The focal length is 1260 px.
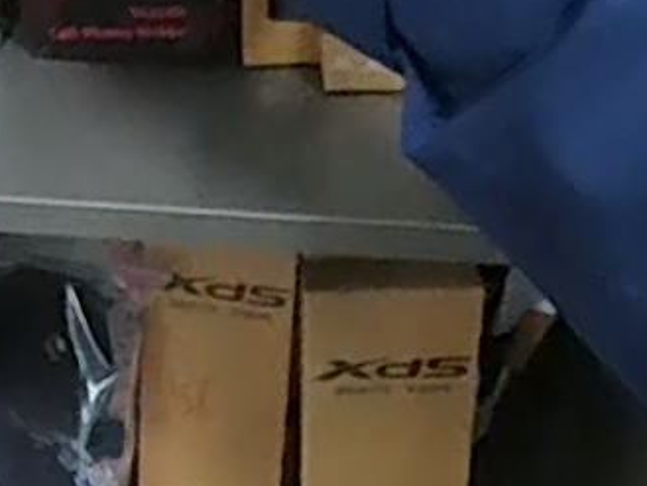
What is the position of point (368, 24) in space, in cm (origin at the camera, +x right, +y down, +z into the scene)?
(1.3, -6.4, 37.8)

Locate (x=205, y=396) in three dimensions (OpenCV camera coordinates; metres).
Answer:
(-0.069, 0.090, 0.733)

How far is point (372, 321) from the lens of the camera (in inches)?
25.30

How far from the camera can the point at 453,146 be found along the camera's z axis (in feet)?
1.146

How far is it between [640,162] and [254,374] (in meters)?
0.437

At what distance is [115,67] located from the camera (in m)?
0.559

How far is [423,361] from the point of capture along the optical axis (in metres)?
0.652

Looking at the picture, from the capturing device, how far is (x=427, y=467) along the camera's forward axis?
2.232 feet

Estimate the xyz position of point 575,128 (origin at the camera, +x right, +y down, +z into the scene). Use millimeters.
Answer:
(61, -28, 320)

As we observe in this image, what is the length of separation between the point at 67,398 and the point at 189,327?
3.18 inches

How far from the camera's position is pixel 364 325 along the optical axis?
0.643 meters

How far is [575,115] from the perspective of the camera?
320 millimetres

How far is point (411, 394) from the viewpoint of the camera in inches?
26.04

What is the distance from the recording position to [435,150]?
0.355 metres

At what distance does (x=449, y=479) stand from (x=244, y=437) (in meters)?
0.126

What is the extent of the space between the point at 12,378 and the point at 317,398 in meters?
0.174
